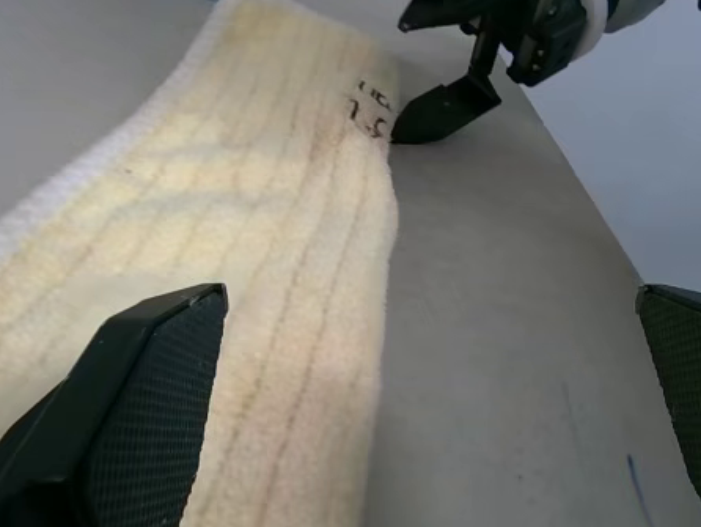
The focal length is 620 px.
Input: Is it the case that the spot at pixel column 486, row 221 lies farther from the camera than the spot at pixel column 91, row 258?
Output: Yes
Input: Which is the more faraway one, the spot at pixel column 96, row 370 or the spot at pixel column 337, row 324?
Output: The spot at pixel column 337, row 324
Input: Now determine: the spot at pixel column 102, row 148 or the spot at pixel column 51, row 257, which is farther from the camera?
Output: The spot at pixel column 102, row 148
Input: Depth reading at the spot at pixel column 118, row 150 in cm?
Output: 22.0 cm
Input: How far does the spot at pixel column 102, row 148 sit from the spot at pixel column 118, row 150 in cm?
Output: 0.5 cm
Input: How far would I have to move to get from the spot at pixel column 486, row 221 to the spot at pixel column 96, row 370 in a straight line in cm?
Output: 22.1 cm
